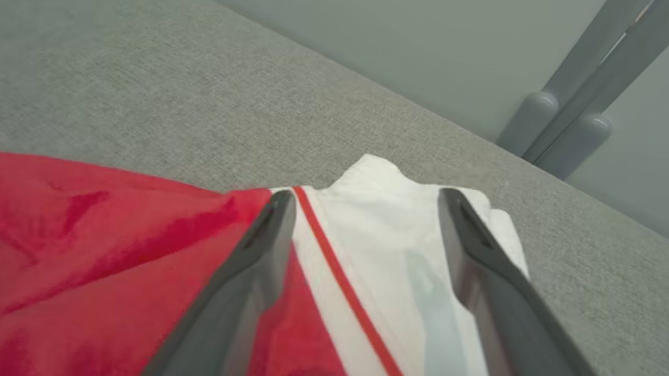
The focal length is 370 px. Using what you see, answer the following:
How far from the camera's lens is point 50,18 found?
0.233 meters

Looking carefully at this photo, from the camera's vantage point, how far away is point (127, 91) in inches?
8.08

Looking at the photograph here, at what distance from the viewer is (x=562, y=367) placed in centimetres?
6.0

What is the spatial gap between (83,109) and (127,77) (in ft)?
0.107

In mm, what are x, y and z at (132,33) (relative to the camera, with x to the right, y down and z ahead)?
(-131, -100, 237)

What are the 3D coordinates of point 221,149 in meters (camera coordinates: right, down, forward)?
(-0.059, -0.020, 0.195)

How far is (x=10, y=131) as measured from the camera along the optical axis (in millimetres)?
176

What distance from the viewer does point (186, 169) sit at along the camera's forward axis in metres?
0.183

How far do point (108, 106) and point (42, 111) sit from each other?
0.030 m

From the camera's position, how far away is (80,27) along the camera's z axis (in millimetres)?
232

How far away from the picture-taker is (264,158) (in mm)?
195

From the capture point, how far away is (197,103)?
21.2 cm

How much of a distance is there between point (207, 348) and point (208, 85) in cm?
18.7

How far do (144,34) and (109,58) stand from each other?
32 millimetres
